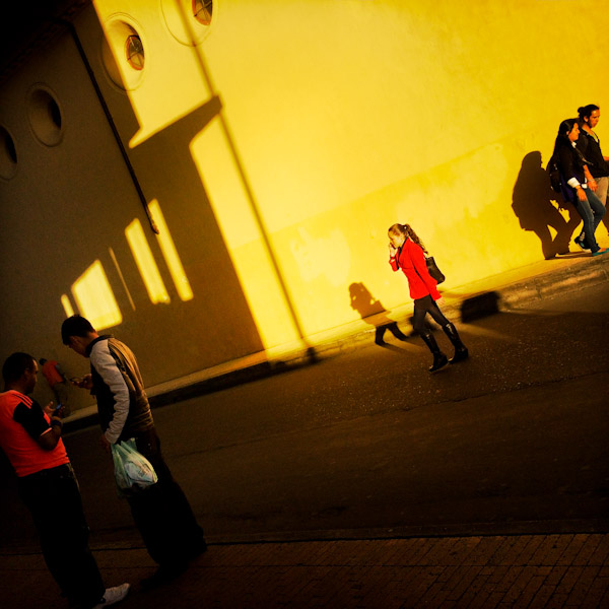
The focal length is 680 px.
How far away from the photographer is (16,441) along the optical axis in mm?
4539

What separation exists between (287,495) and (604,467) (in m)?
2.67

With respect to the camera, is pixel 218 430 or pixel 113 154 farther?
pixel 113 154

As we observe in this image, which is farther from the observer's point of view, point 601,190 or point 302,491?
point 601,190

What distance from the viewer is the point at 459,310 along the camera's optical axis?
1009 centimetres

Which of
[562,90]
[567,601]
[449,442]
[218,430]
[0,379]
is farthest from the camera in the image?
[0,379]

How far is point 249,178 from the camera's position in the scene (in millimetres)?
13414

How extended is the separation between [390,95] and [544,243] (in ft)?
12.4

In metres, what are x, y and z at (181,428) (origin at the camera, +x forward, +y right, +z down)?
(10.44, -1.90, 1.92)

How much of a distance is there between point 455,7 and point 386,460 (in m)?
8.83

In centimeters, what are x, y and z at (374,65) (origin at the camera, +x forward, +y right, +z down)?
(1218, 125, -431)

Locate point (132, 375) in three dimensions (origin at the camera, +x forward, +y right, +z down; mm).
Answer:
(4785, -1218, 499)

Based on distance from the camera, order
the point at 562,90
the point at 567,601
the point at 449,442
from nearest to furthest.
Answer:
the point at 567,601
the point at 449,442
the point at 562,90

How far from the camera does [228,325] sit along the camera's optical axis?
14.4 m

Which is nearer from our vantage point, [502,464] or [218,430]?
[502,464]

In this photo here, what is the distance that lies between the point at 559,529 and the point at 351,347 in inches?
304

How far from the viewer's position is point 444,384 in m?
7.28

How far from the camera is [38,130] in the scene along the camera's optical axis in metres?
16.3

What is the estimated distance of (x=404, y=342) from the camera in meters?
10.3

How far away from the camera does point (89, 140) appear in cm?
1537

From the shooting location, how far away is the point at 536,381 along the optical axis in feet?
20.6

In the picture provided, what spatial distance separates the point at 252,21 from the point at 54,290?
28.4 feet

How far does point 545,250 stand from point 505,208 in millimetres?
986
